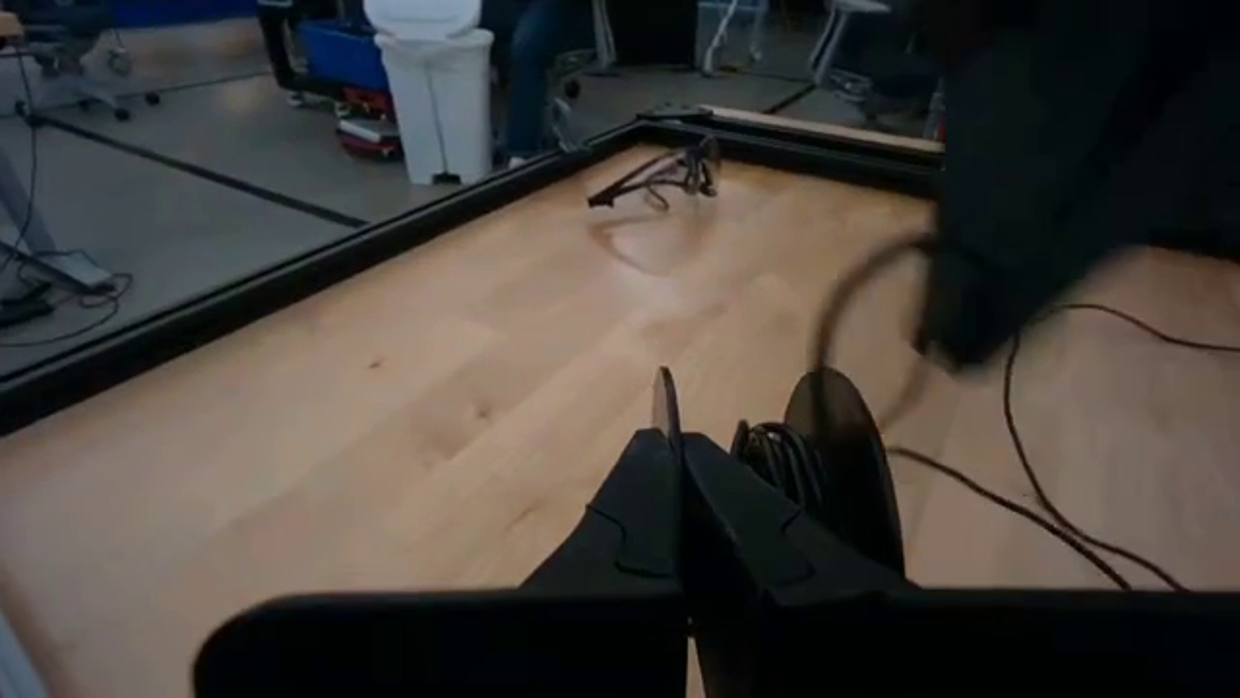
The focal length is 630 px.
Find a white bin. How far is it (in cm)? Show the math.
Position in the image: (436, 68)
Edge pixels: (434, 41), (434, 177)
Apparent span = 177 - 41 = 136 px
Actual span ~ 56.6 cm
Depth = focal length * actual span / apparent span = 630 * 56.6 / 136 = 262.2 cm
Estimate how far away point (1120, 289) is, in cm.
39.9
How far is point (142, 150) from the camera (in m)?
3.062
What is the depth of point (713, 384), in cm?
31.0
